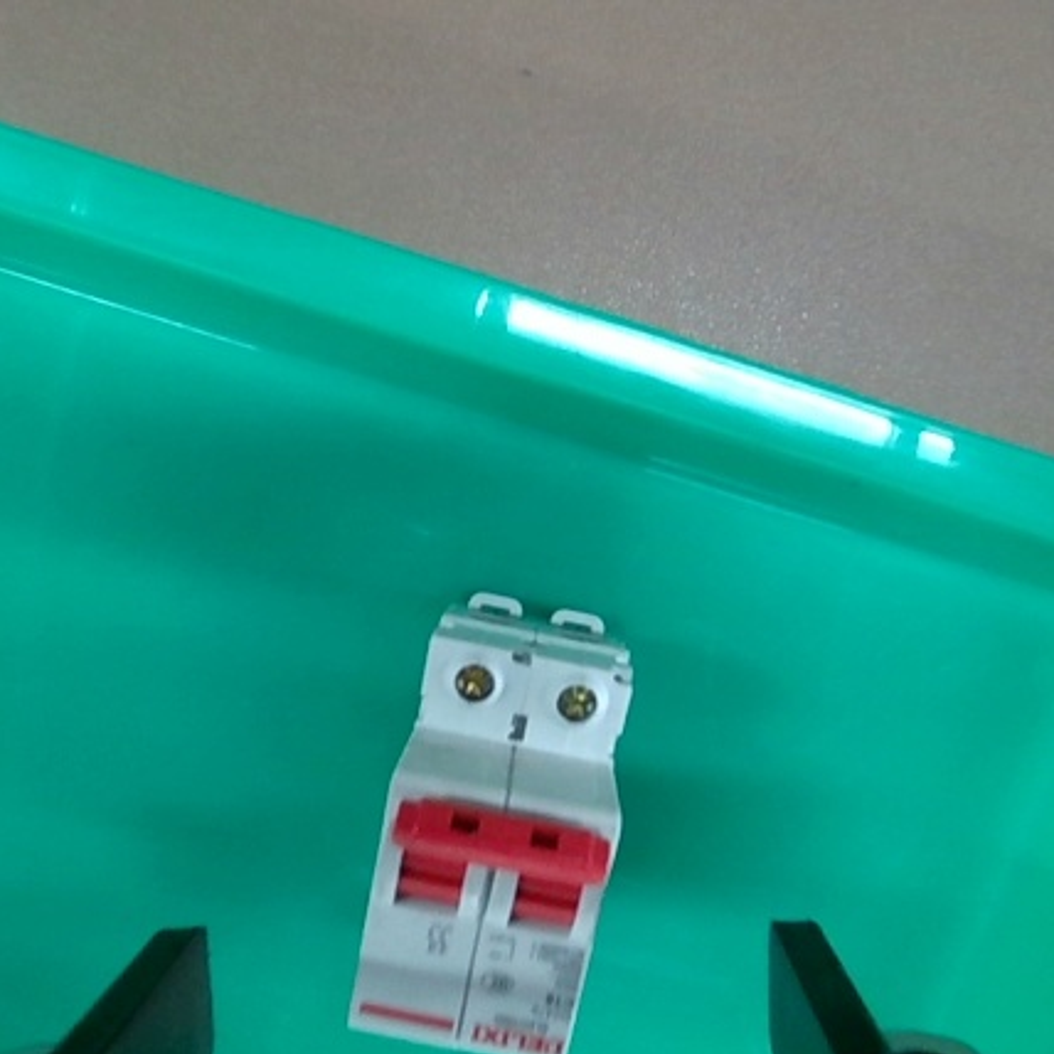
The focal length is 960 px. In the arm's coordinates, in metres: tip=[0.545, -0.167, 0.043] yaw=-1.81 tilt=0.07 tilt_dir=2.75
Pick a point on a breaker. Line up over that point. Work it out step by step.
Breaker: at (501, 826)
Going straight down, the gripper lands at: (489, 941)
Offset right in the image ~ 0.003 m
Offset up in the image ~ 0.027 m
Image right, in the arm's axes = (cos(yaw), sin(yaw)) = (cos(-1.81), sin(-1.81)) = (-0.237, -0.972)
Image up, in the arm's axes = (-sin(yaw), cos(yaw)) = (0.972, -0.237)
Move = offset right * image right + offset up * image up = 0.003 * (-0.237, -0.972) + 0.027 * (0.972, -0.237) = (0.026, -0.009) m
New position = tip + move = (0.545, -0.167) + (0.026, -0.009) = (0.571, -0.176) m
Length of the move = sqrt(0.026**2 + (-0.009)**2) = 0.028 m
Lined up already (within 0.02 m)? 0.028 >= 0.02, so no
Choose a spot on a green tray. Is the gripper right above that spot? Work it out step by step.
Green tray: at (144, 461)
Going straight down, the gripper lands at: (489, 941)
Offset right in the image ~ -0.072 m
Offset up in the image ~ 0.081 m
Image right, in the arm's axes = (cos(yaw), sin(yaw)) = (cos(-1.81), sin(-1.81)) = (-0.237, -0.972)
Image up, in the arm's axes = (-sin(yaw), cos(yaw)) = (0.972, -0.237)
Move = offset right * image right + offset up * image up = -0.072 * (-0.237, -0.972) + 0.081 * (0.972, -0.237) = (0.096, 0.051) m
New position = tip + move = (0.545, -0.167) + (0.096, 0.051) = (0.641, -0.116) m
Length of the move = sqrt(0.096**2 + 0.051**2) = 0.109 m
Lined up (within 0.02 m)? 0.109 >= 0.02, so no
